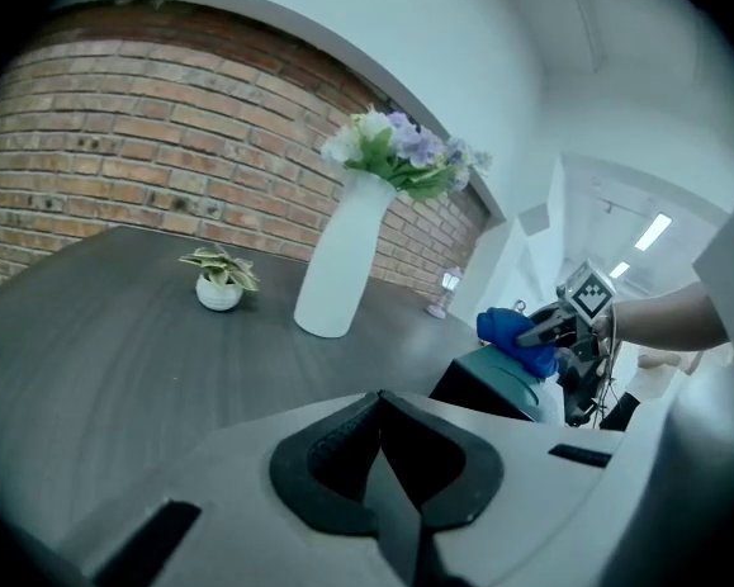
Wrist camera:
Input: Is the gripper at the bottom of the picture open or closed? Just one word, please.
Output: Closed
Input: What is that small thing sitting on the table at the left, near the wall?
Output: It is a small potted plant in a white pot.
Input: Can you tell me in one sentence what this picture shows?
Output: A gripper's camera looks over a dark tabletop with decorations in front of a brick wall, while a person at the right works a second gripper holding something blue.
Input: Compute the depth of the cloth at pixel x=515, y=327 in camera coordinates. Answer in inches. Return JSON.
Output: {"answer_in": 11.7}
